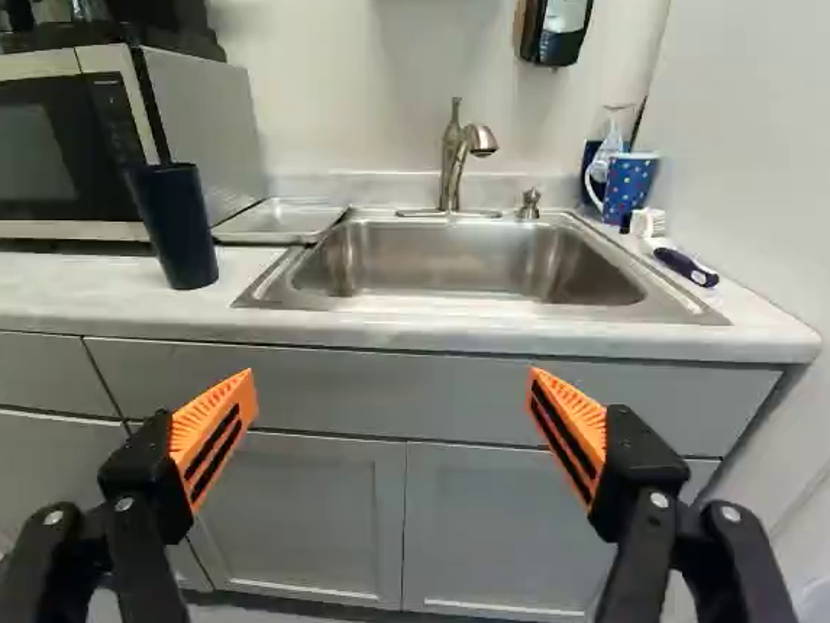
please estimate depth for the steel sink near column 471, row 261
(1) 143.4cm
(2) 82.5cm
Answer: 2
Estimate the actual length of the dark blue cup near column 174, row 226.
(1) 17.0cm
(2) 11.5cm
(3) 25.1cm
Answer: 1
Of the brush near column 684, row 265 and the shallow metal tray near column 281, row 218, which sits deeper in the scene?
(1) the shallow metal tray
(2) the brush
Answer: 1
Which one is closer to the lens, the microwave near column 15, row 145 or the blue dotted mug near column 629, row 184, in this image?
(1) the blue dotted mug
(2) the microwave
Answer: 2
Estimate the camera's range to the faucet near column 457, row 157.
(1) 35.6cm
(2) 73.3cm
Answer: 2
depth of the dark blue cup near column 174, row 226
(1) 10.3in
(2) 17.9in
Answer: 2
